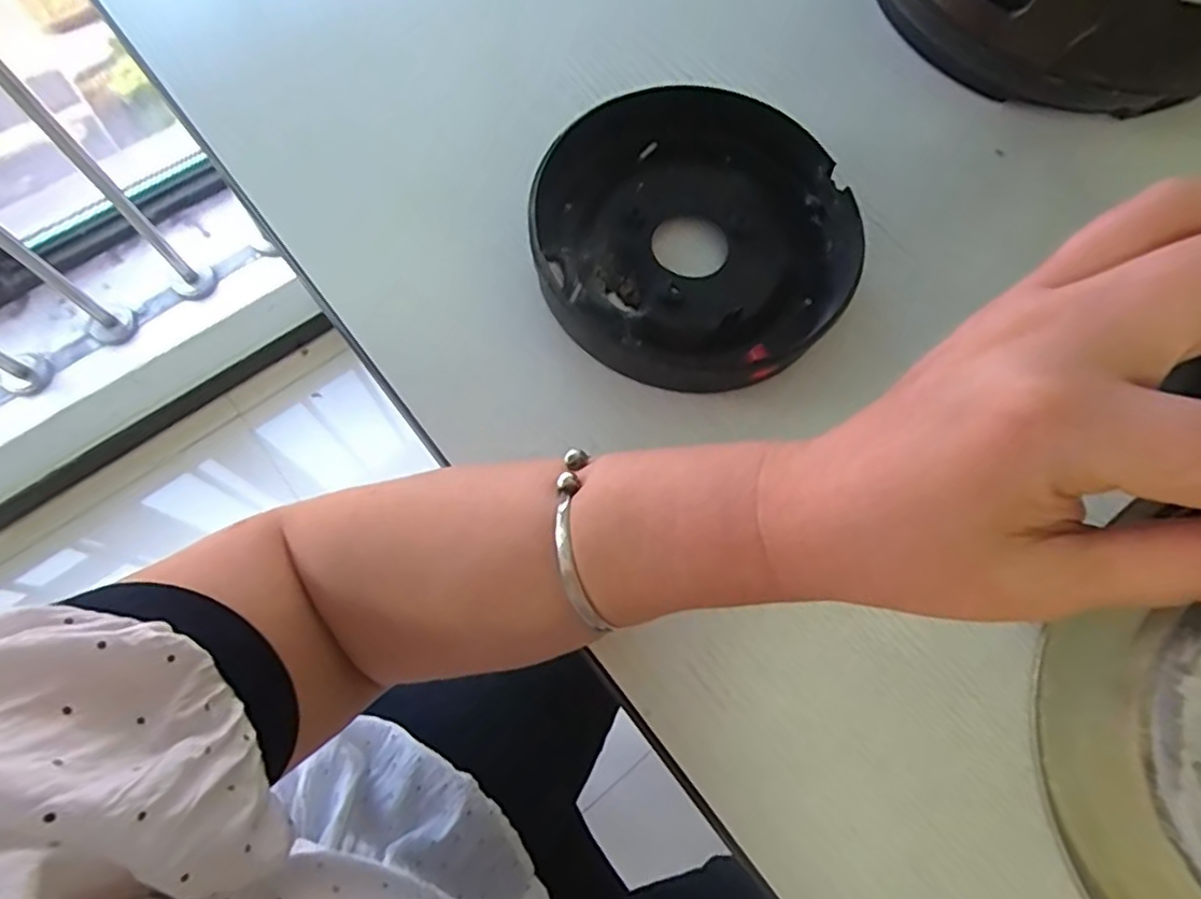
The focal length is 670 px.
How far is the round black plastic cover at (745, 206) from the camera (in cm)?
32.6
